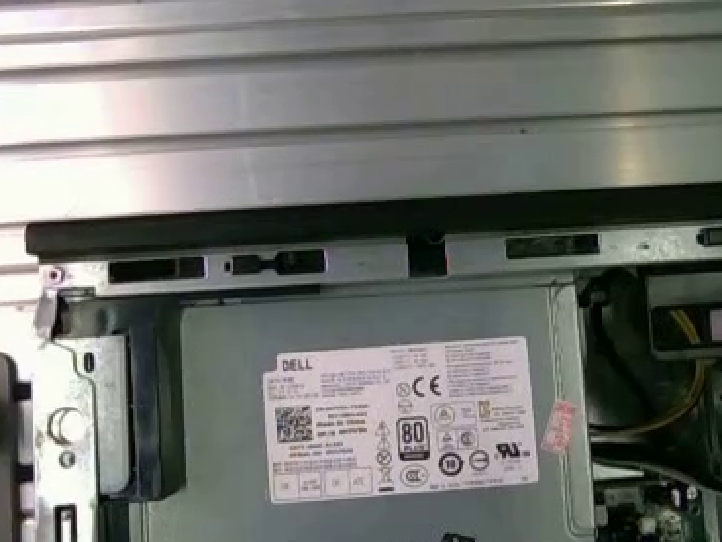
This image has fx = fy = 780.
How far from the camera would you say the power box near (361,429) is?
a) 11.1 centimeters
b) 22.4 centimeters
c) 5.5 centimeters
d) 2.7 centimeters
b
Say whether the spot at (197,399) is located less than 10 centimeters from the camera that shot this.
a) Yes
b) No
b
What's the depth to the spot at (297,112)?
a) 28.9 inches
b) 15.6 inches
b
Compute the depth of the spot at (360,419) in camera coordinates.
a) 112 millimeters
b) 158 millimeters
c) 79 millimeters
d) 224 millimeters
d
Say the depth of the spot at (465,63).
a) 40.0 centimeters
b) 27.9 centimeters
a
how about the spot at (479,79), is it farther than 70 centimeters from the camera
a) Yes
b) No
b
